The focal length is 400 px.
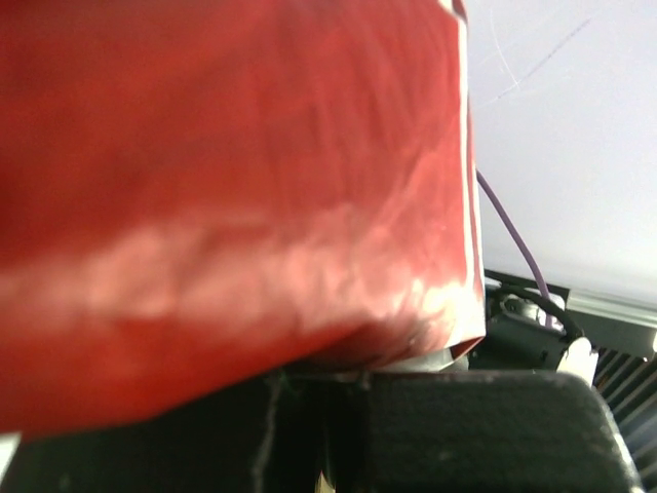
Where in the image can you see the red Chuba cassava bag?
[226,185]

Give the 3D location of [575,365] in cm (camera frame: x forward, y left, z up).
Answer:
(23.9, -14.6, -6.9)

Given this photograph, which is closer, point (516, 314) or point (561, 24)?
point (516, 314)

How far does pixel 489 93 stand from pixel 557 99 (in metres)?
0.09

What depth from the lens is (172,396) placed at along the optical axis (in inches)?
1.28

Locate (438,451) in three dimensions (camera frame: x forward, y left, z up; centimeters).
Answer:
(3.0, -0.8, -1.5)

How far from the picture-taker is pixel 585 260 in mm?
685

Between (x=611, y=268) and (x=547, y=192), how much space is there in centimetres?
19.0

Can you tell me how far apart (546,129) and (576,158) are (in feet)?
0.21

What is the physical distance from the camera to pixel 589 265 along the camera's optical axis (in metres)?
0.69

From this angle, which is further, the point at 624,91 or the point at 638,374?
the point at 638,374

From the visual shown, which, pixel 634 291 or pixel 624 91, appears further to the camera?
pixel 634 291

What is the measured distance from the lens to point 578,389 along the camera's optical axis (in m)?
0.03

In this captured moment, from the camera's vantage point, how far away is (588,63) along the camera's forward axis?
1.646 feet

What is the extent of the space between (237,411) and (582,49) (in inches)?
24.45

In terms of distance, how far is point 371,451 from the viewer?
34 millimetres

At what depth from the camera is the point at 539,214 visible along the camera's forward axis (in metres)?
0.66

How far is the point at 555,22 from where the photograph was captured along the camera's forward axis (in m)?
0.48
